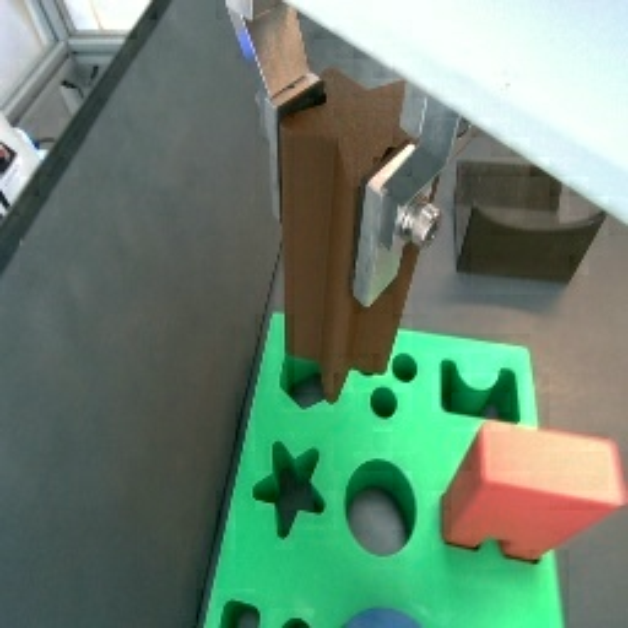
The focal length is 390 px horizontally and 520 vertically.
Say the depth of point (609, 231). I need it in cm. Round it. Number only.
44
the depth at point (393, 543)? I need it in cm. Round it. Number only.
31
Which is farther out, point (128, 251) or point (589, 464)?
point (128, 251)
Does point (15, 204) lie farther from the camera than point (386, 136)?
yes
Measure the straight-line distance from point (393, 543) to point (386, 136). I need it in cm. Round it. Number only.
26
